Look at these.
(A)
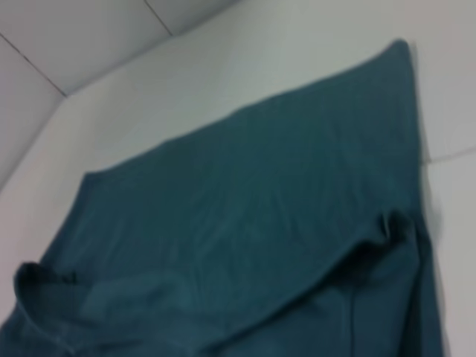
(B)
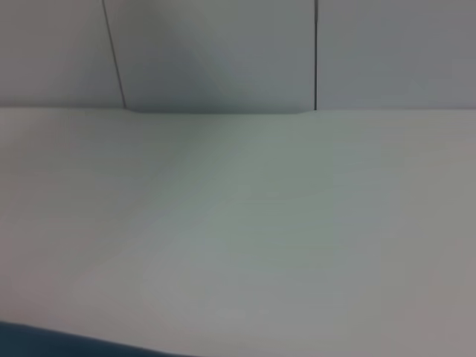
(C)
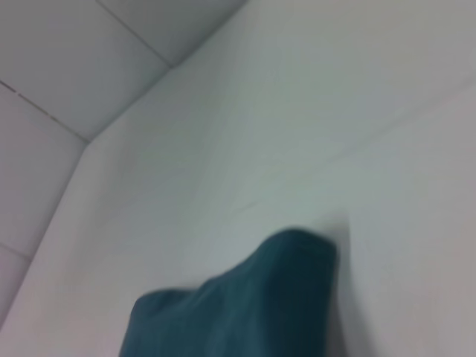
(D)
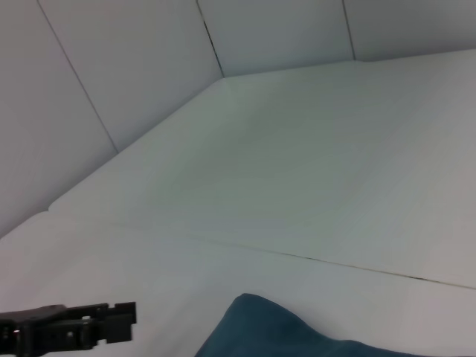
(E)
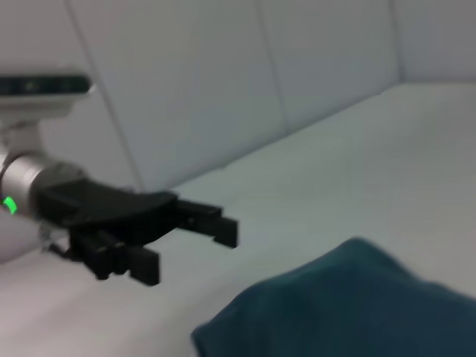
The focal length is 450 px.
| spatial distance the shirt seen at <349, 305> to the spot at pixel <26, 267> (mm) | 579 |
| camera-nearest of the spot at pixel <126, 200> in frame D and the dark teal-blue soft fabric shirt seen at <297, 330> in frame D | dark teal-blue soft fabric shirt seen at <297, 330> in frame D |
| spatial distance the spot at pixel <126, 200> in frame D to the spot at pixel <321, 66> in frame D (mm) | 534 |
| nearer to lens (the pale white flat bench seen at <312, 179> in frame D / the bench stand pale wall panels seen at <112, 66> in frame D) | pale white flat bench |
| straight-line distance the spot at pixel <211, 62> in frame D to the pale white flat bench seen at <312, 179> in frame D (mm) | 682 |
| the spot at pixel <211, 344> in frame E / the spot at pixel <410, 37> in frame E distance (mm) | 986 |
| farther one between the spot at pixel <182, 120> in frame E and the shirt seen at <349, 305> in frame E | spot at pixel <182, 120> in frame E |
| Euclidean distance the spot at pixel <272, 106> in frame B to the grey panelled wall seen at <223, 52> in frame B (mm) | 128 |
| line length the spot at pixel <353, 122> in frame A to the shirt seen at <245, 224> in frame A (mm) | 147 |
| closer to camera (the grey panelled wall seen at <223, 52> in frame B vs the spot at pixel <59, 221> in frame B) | spot at pixel <59, 221> in frame B |
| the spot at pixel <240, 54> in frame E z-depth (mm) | 986 |
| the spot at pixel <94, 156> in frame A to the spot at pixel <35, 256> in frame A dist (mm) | 206 |
